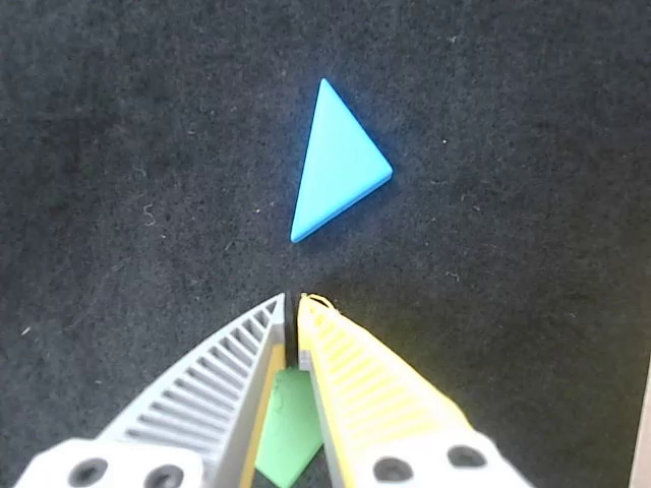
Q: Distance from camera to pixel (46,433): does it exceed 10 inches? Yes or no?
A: No
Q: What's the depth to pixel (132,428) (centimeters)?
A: Approximately 8.2 centimeters
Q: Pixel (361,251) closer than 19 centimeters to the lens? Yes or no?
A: Yes
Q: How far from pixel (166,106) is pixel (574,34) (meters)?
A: Approximately 0.120 meters
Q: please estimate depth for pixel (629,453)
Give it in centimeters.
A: Approximately 12.3 centimeters
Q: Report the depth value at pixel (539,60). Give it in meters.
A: Approximately 0.132 meters
